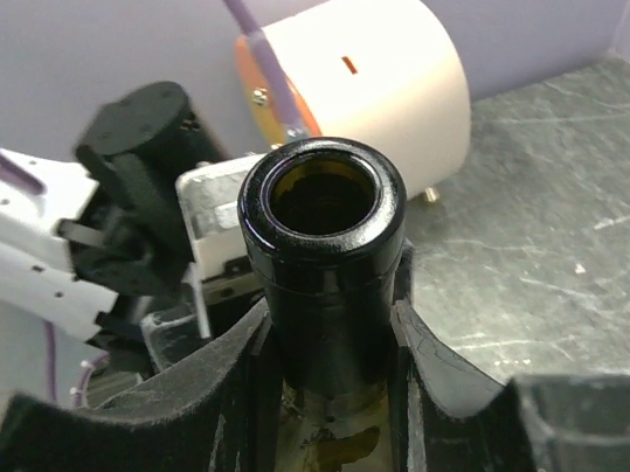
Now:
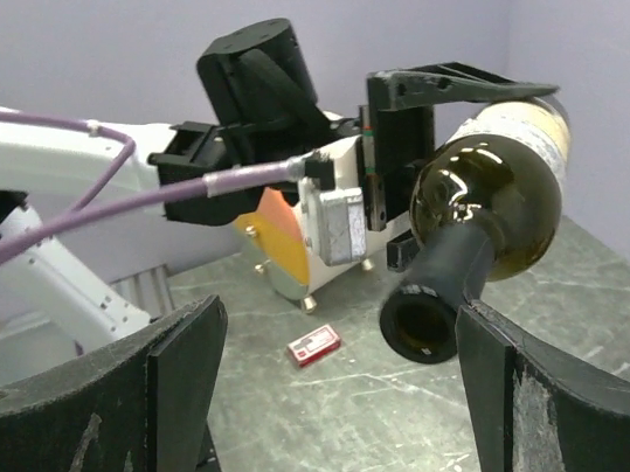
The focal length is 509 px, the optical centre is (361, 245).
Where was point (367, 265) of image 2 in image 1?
[431, 195]
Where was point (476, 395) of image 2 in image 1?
on the gripper
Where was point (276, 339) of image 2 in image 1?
hidden
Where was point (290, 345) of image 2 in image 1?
hidden
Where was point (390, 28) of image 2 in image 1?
out of view
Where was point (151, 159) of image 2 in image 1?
moved
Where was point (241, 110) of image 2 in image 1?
moved
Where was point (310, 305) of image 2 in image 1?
hidden
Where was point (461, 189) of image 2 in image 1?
moved
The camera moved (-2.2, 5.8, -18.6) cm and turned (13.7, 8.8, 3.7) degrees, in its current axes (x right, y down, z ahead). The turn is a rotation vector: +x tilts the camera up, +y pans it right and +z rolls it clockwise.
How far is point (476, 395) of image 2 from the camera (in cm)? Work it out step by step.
Match in image 1: it moves with the camera, so can't triangulate
Depth by eye ≈ 12.4 cm
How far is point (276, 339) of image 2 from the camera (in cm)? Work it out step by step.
Match in image 1: hidden, so can't triangulate
Depth by eye ≈ 76.5 cm
